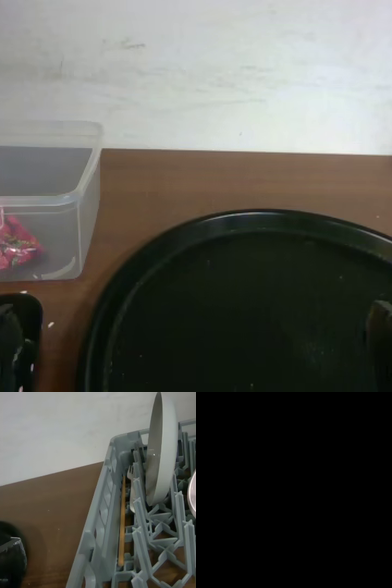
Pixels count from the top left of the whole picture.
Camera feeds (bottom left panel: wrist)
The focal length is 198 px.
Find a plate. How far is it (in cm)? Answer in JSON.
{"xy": [162, 448], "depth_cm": 24.0}
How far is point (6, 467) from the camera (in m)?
0.638
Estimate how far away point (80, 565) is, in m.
0.180
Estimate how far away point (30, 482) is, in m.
0.629
